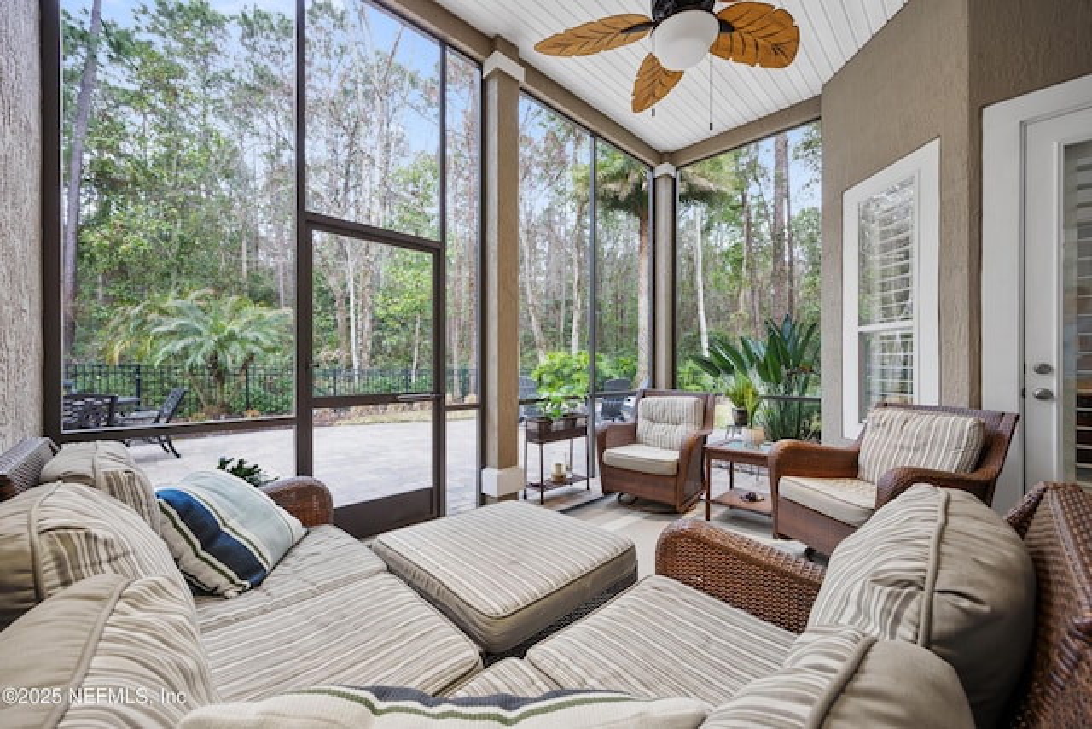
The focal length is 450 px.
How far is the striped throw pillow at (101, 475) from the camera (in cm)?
123.2
